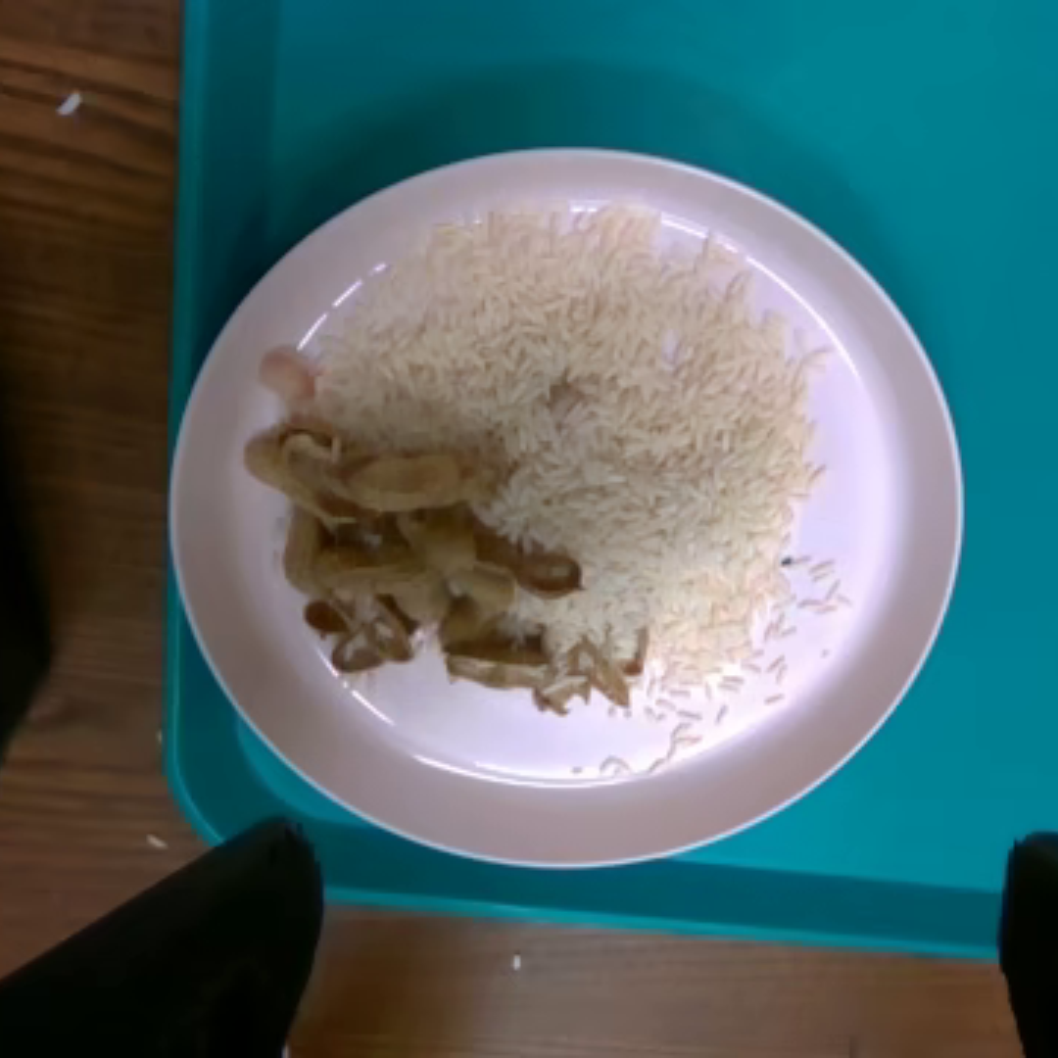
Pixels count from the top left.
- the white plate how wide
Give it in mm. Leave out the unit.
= 182
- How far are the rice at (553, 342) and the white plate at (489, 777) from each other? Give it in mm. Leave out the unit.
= 124
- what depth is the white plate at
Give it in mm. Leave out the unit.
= 265
